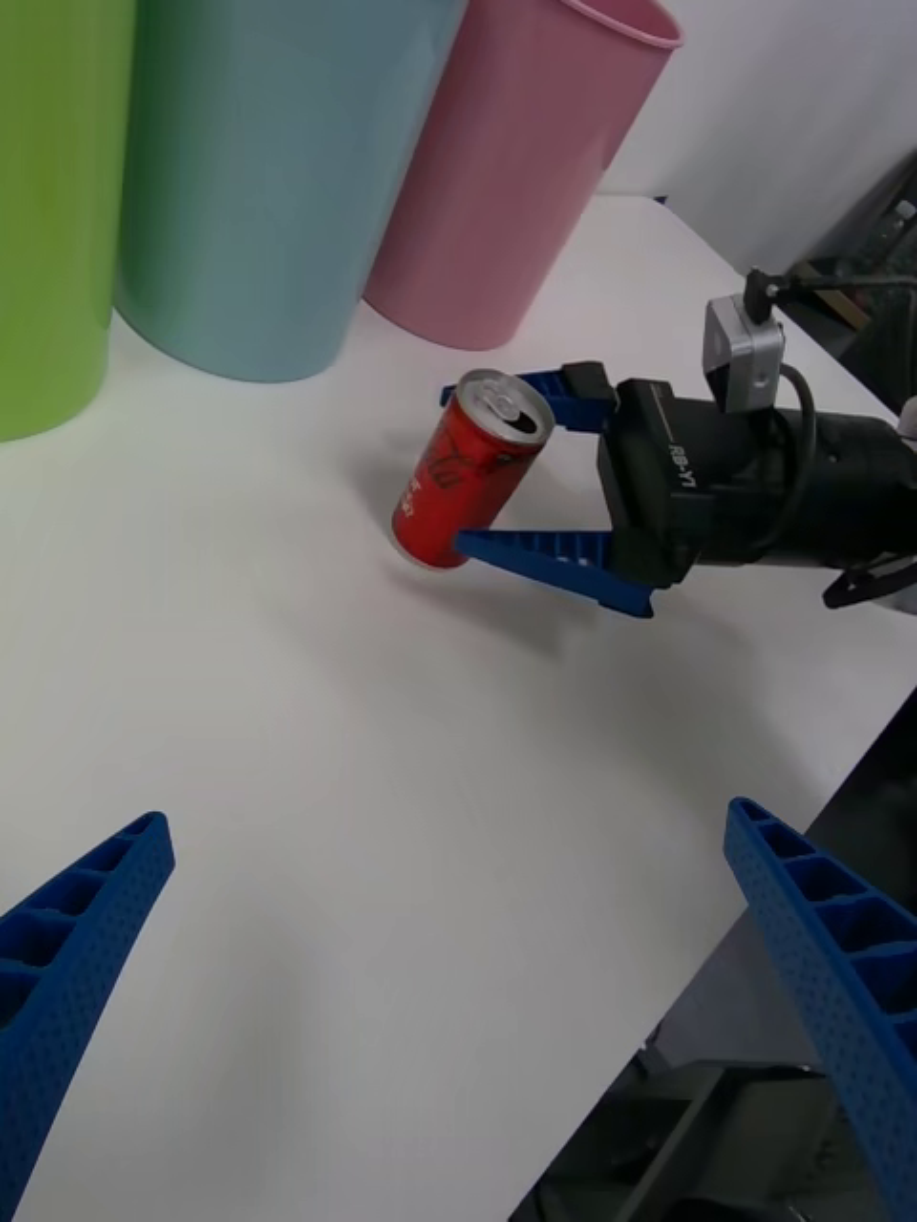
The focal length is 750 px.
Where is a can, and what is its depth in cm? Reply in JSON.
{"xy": [488, 434], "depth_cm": 35.2}
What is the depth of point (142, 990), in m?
0.258
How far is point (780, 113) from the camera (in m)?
0.972
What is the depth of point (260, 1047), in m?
0.260
